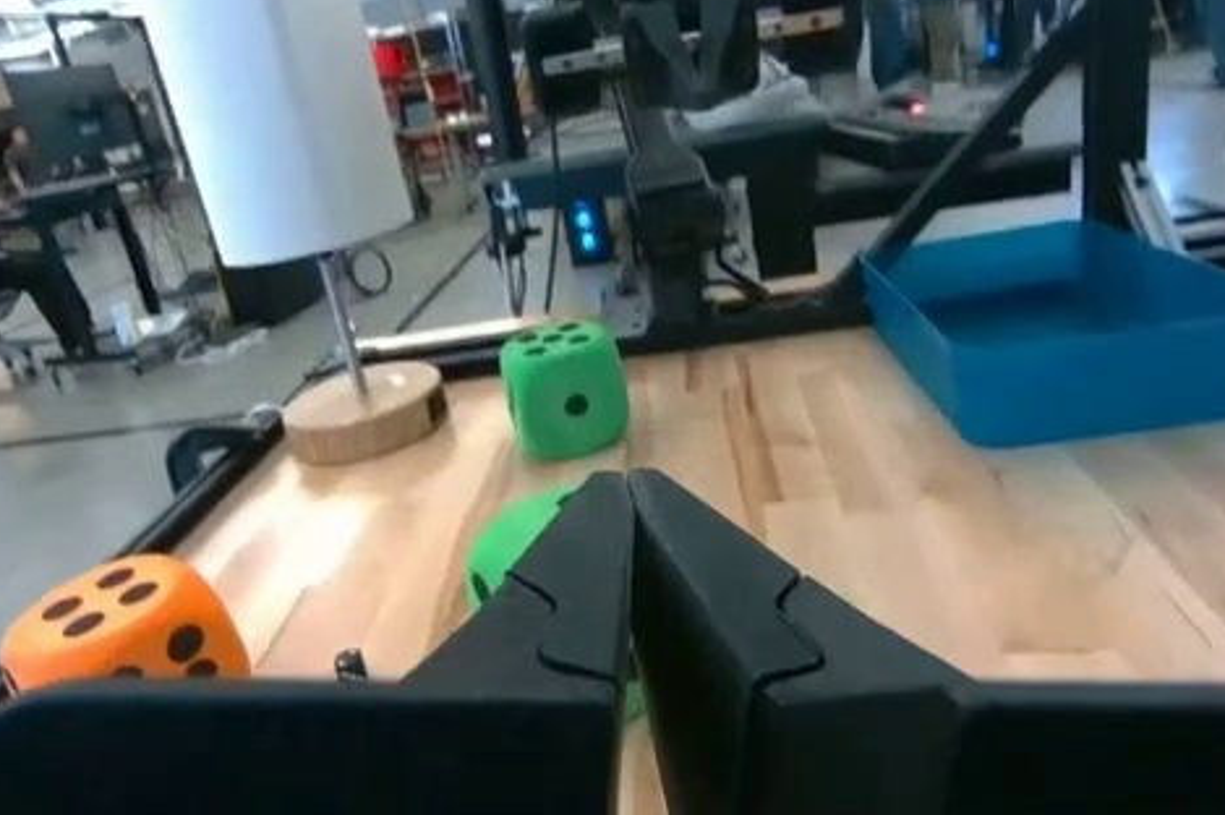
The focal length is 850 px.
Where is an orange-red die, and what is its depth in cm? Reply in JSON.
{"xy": [134, 620], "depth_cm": 36.5}
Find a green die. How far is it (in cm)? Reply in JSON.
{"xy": [562, 372], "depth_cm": 59.0}
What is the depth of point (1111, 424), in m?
0.494
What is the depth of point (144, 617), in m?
0.367
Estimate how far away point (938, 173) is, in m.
0.708
